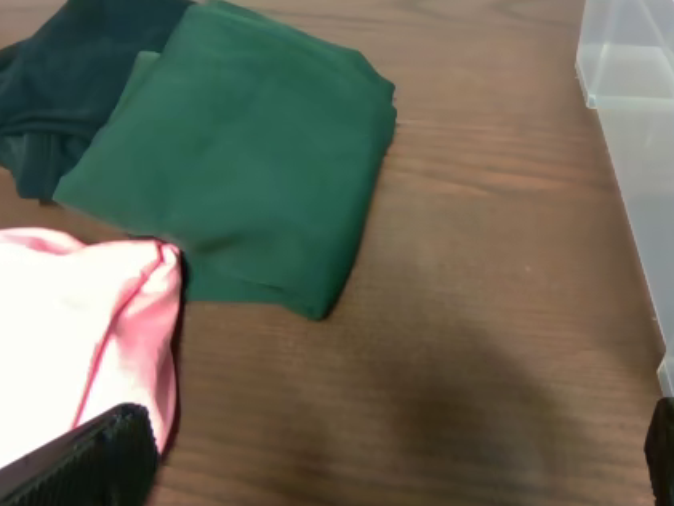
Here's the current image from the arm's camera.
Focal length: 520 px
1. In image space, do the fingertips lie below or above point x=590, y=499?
Above.
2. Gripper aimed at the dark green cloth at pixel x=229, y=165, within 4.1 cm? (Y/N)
N.
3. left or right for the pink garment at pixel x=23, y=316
Left.
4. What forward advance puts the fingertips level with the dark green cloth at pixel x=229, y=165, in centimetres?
15.9 cm.
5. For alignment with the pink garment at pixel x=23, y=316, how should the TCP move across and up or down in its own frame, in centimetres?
Left by 14.2 cm / down by 4.1 cm.
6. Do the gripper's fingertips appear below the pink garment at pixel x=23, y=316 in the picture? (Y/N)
Y.
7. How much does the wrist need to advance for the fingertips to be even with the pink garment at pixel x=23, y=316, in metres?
0.097 m.
